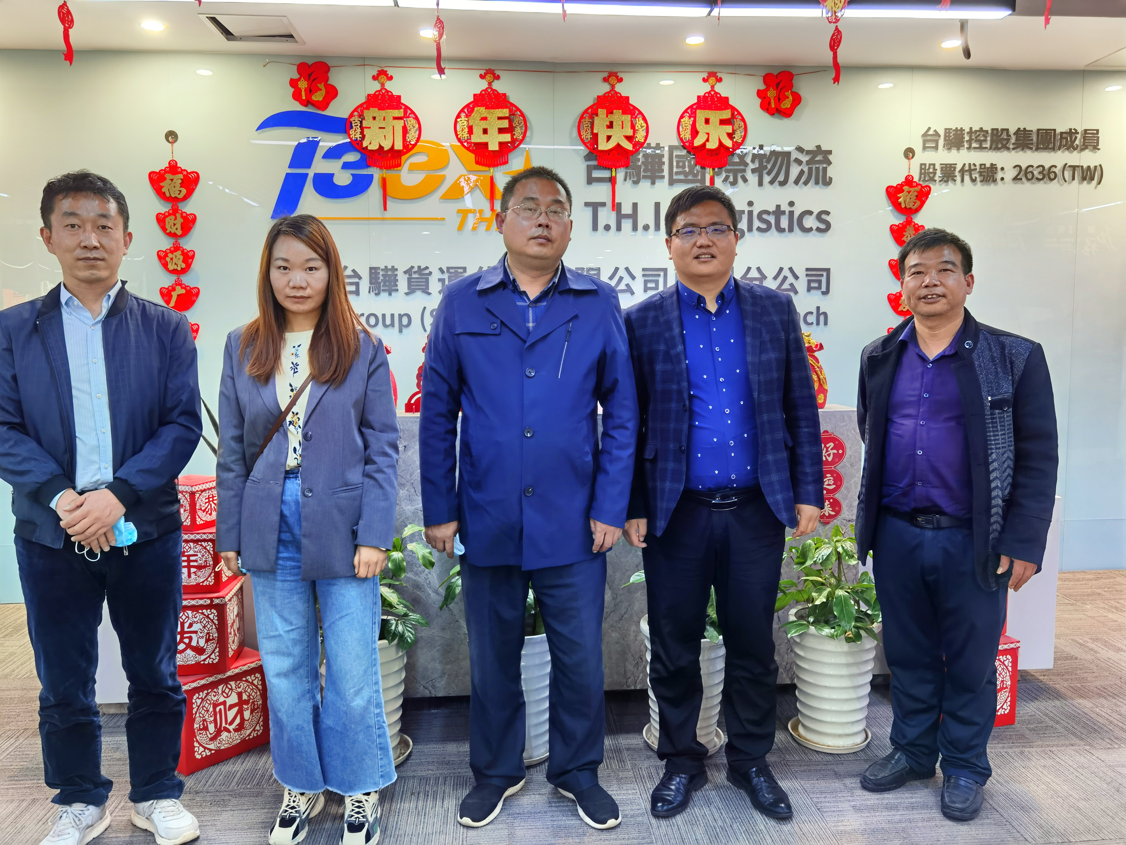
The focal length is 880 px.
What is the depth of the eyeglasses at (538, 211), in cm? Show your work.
Edges: (507, 211), (570, 215)
Actual span ≈ 16.8 cm
Span in pixels = √((570 − 507)² + (215 − 211)²) = 63 px
Distance from the camera = focal length × actual span ÷ span in pixels = 880 × 16.8 ÷ 63 = 234.7 cm
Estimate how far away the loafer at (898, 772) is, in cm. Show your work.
Edges: (867, 790), (935, 768)
Actual span ≈ 21.5 cm
Span in pixels = √((935 − 867)² + (790 − 768)²) = 71 px
Distance from the camera = focal length × actual span ÷ span in pixels = 880 × 21.5 ÷ 71 = 266.5 cm
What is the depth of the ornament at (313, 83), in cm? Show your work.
Edges: (322, 61), (322, 111)
Actual span ≈ 25.2 cm
Span in pixels = 111 − 61 = 50 px
Distance from the camera = focal length × actual span ÷ span in pixels = 880 × 25.2 ÷ 50 = 443.5 cm
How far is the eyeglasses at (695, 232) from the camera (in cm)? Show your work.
Edges: (670, 236), (732, 227)
Actual span ≈ 16.5 cm
Span in pixels = √((732 − 670)² + (236 − 227)²) = 63 px
Distance from the camera = focal length × actual span ÷ span in pixels = 880 × 16.5 ÷ 63 = 230.5 cm
